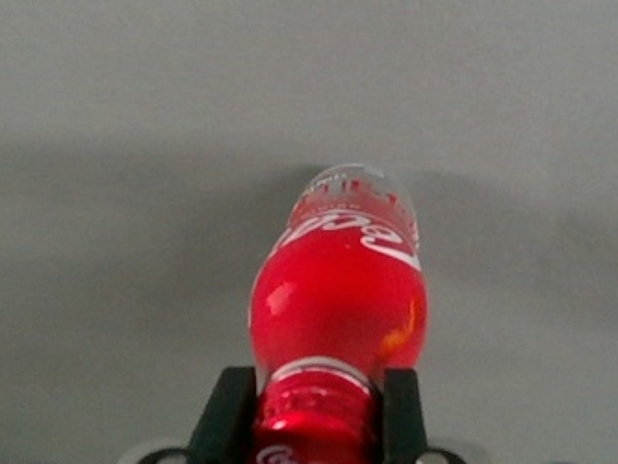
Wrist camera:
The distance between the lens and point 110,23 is 35.3 centimetres.
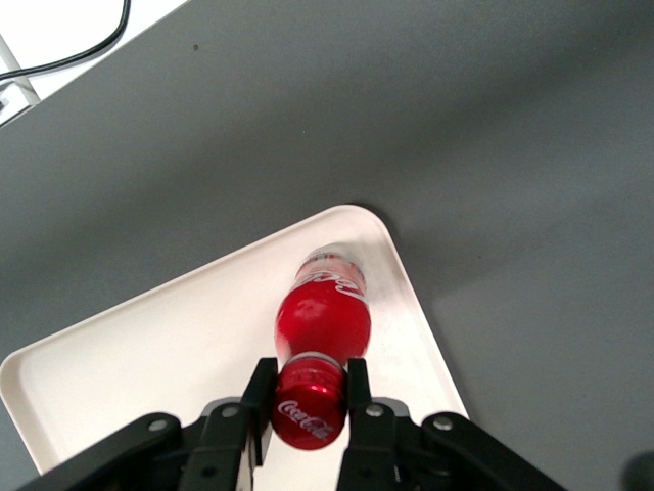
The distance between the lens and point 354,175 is 30.4 centimetres.
